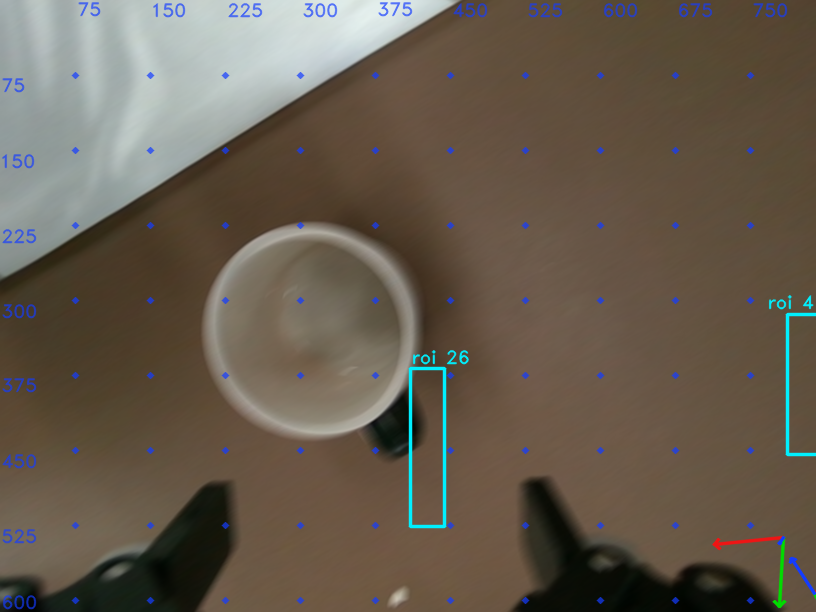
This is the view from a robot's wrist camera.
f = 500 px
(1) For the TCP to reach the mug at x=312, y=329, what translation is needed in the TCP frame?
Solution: Left by 4.8 centimetres, up by 3.0 centimetres, forward by 14.5 centimetres
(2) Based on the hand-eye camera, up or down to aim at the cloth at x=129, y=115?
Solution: Up
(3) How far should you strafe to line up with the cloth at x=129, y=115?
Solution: Left by 15.8 centimetres
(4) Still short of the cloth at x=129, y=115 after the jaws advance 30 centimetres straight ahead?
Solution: No
